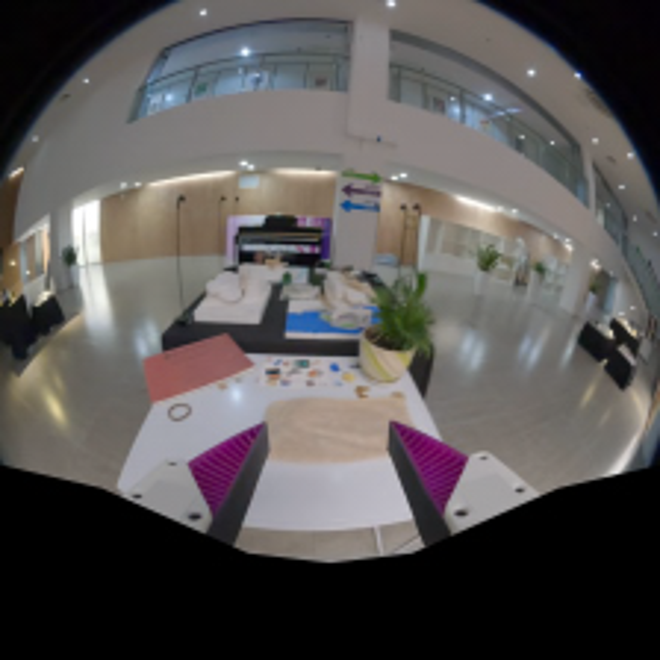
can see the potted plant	yes
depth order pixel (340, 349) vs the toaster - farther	not in frame
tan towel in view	yes
